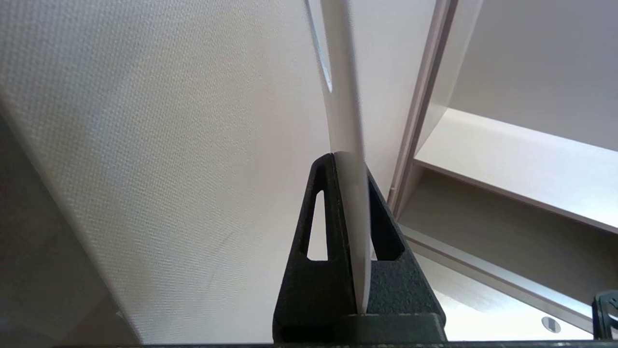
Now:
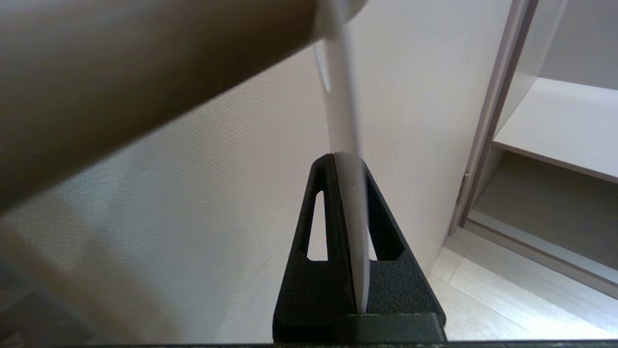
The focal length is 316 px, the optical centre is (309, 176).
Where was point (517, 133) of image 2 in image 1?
[436, 152]
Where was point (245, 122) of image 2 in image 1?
[194, 83]
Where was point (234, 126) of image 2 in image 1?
[185, 85]
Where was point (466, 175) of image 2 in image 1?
[392, 189]
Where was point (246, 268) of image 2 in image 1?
[187, 230]
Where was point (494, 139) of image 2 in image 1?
[415, 157]
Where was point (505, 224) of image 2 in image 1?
[425, 235]
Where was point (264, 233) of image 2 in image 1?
[206, 197]
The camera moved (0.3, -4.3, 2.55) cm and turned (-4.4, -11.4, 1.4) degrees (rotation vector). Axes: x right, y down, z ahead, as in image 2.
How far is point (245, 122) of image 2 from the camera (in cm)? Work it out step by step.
Match in image 1: (194, 83)
Lens distortion: small
With the camera's turn undone = (194, 83) rotated by (4.4, 11.4, -1.4) degrees = (257, 63)
Shift in y = 63 - 122 = -59 px
Pixels from centre = 63 - 176 = -113 px
Depth = (focal length * move down - pixels from centre * move ahead) / shift = (316 * (-4.3) - (-113) * 2.55) / (-59) = (-1358.8 - (-288.15)) / (-59) = -1070.65 / (-59) = 18.1 cm
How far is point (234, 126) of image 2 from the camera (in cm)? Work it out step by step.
Match in image 1: (185, 85)
Lens distortion: small
With the camera's turn undone = (185, 85) rotated by (4.4, 11.4, -1.4) degrees = (249, 66)
Shift in y = 66 - 126 = -60 px
Pixels from centre = 66 - 176 = -110 px
Depth = (focal length * move down - pixels from centre * move ahead) / shift = (316 * (-4.3) - (-110) * 2.55) / (-60) = (-1358.8 - (-280.5)) / (-60) = -1078.3 / (-60) = 18.0 cm
